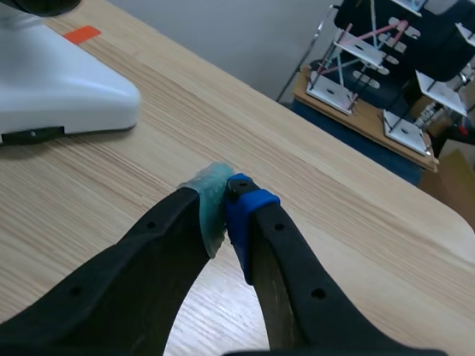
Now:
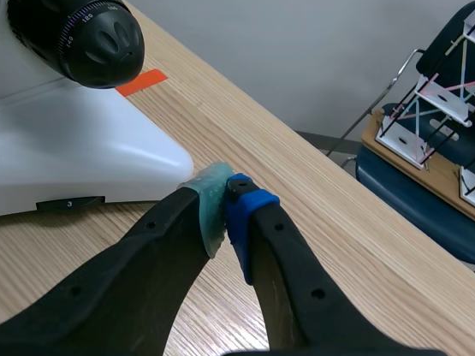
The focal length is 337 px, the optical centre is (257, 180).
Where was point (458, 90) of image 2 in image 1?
[371, 38]
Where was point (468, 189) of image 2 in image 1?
[390, 127]
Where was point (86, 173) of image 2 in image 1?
[45, 102]
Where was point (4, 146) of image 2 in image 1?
out of view
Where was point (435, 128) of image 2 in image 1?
[357, 78]
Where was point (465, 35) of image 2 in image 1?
out of view
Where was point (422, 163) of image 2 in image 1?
[349, 109]
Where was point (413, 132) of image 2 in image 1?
[338, 82]
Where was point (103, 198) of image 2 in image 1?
[62, 128]
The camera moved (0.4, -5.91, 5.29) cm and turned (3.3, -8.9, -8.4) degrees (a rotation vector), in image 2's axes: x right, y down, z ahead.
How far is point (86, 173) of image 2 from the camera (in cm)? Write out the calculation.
Match in image 1: (45, 102)
Lens distortion: small
Corrected for the turn = (45, 102) rotated by (-3.3, 8.9, 8.4) degrees = (125, 104)
Parallax in y = 104 - 173 = -69 px
Pixels from centre = 104 - 180 = -76 px
Depth = (focal length * move down - pixels from centre * move ahead) / parallax = (337 * (-5.91) - (-76) * 5.29) / (-69) = (-1991.67 - (-402.04)) / (-69) = -1589.63 / (-69) = 23.0 cm
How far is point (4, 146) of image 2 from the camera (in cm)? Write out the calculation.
Match in image 1: out of view, so can't triangulate
Estimated depth ~ 19.8 cm
